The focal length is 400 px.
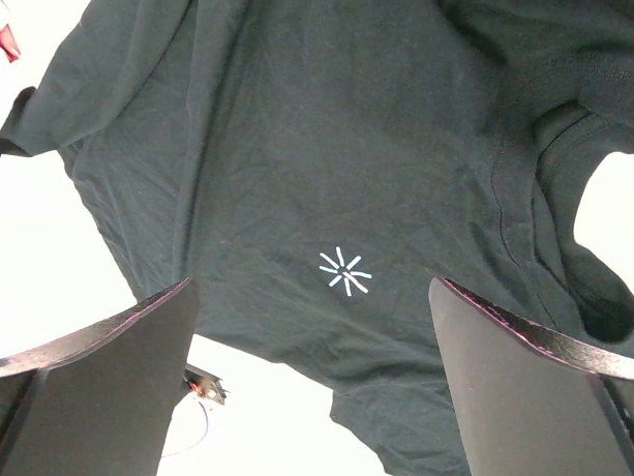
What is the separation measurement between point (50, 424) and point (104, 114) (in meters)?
0.418

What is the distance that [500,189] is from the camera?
0.794ft

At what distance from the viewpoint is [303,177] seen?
0.324 meters

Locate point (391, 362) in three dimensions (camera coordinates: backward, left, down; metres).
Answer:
(-0.394, -0.073, 0.122)

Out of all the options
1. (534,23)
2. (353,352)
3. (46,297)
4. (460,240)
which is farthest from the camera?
(46,297)

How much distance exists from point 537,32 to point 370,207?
0.155 meters

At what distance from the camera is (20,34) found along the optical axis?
0.442 meters

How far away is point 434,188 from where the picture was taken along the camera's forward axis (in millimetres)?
270

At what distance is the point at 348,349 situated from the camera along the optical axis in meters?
0.417

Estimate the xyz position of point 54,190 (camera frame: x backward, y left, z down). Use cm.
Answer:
(-62.5, 41.1, -7.4)

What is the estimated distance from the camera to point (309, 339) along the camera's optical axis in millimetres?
448

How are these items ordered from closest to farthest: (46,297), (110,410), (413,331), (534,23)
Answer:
(110,410) → (534,23) → (413,331) → (46,297)

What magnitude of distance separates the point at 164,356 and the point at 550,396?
98 millimetres

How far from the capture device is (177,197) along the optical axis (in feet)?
1.453

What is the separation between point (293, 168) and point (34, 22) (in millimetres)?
335

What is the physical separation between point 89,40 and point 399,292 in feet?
1.158

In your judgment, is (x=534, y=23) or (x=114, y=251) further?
(x=114, y=251)

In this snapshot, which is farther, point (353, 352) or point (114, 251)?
point (114, 251)

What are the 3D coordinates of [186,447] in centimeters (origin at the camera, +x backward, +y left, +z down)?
(-91.1, 29.7, 47.8)

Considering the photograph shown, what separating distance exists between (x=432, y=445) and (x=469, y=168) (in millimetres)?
326

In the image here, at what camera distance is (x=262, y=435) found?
2.289 feet

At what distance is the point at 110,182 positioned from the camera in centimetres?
50.5
